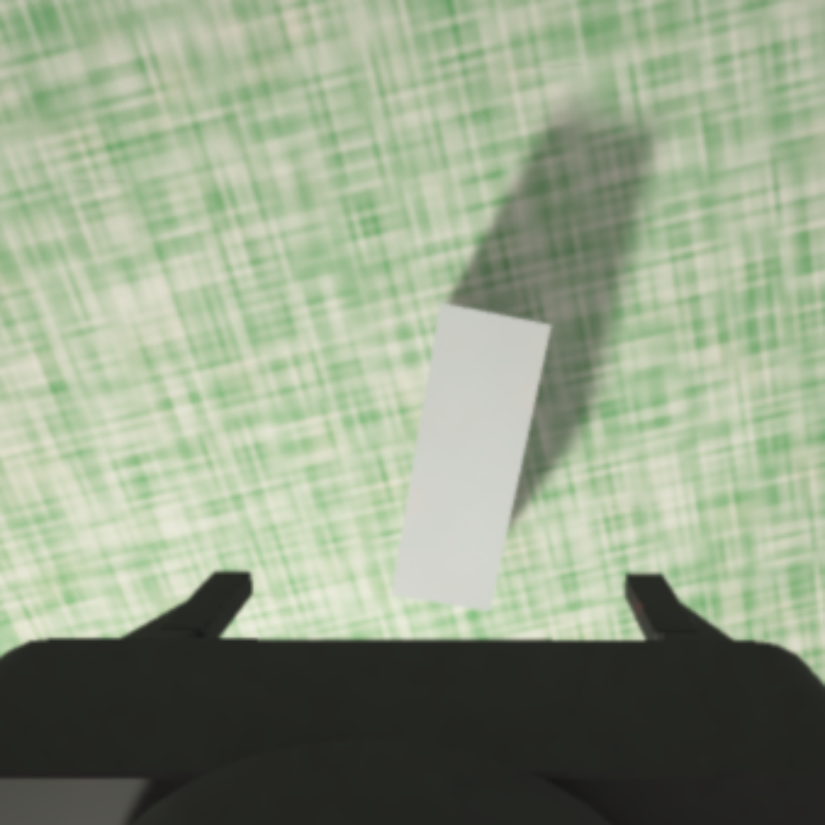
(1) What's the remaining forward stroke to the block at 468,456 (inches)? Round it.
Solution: I'd say 5 inches.
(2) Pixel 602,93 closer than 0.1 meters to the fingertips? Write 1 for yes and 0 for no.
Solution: 0
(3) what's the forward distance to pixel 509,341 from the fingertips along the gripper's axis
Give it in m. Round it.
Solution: 0.12 meters in the pointing direction.
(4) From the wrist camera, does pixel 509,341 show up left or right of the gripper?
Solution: It's right for pixel 509,341.
